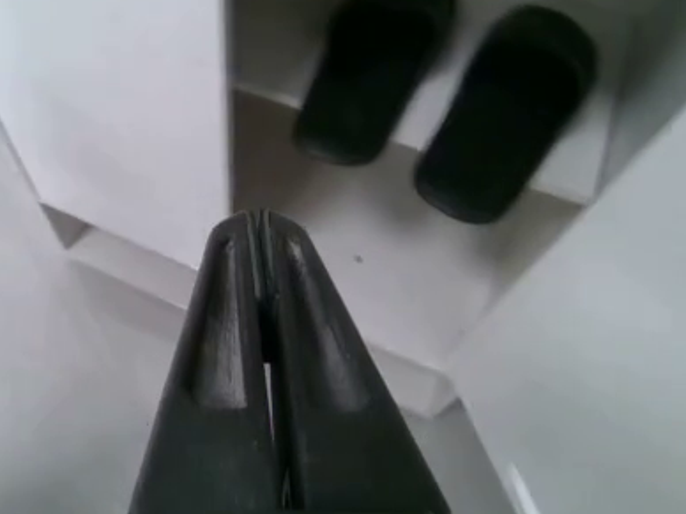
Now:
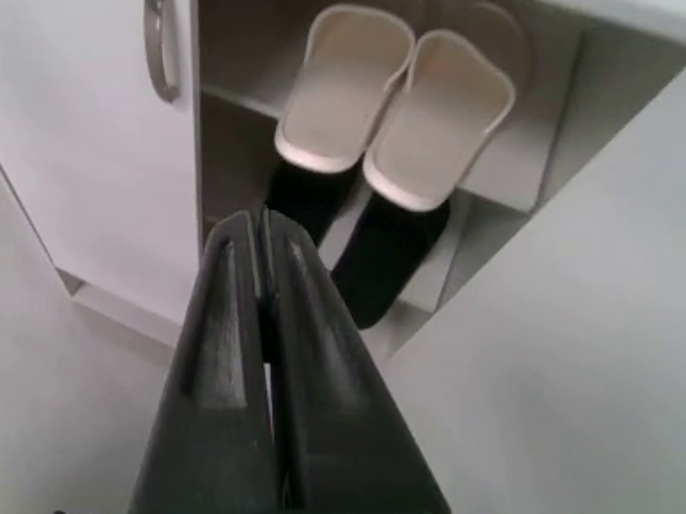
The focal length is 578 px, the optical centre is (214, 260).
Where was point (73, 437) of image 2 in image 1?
[59, 423]
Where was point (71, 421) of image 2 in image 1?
[57, 403]
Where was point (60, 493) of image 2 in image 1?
[40, 497]
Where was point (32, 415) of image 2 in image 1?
[8, 397]
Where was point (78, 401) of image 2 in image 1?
[67, 379]
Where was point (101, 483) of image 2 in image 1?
[94, 483]
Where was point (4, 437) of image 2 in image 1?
out of view
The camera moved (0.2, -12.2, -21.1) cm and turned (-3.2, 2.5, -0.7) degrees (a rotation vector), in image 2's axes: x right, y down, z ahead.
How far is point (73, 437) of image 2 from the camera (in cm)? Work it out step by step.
Same point in image 1: (59, 423)
Lens distortion: small
Corrected for the turn = (59, 423) rotated by (3.2, -2.5, 0.7) degrees = (32, 388)
Shift in y = 388 - 437 = -49 px
Pixels from centre = 388 - 260 = 128 px
Depth = (focal length × move down - pixels from centre × move ahead) / shift = (578 × (-12.2) - 128 × (-21.1)) / (-49) = (-7051.6 - (-2700.8)) / (-49) = -4350.8 / (-49) = 88.8 cm
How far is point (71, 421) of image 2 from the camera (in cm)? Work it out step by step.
Same point in image 1: (57, 403)
Lens distortion: small
Corrected for the turn = (57, 403) rotated by (3.2, -2.5, 0.7) degrees = (30, 369)
Shift in y = 369 - 421 = -52 px
Pixels from centre = 369 - 260 = 109 px
Depth = (focal length × move down - pixels from centre × move ahead) / shift = (578 × (-12.2) - 109 × (-21.1)) / (-52) = (-7051.6 - (-2299.9)) / (-52) = -4751.7 / (-52) = 91.4 cm
